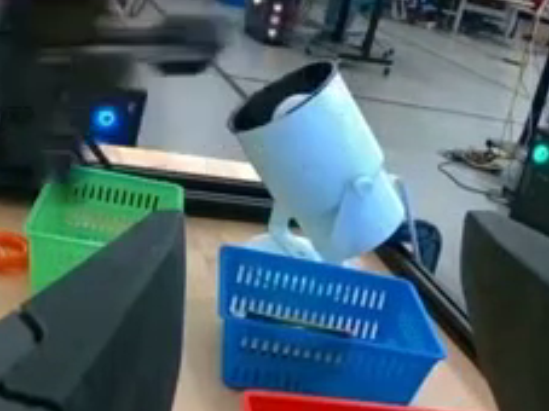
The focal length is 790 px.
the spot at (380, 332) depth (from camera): 626 millimeters.
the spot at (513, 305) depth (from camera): 93 millimeters.
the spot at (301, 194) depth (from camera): 669 millimeters.
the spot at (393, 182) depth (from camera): 704 millimeters.
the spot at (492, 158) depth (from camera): 4178 millimeters.
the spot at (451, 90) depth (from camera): 5081 millimeters.
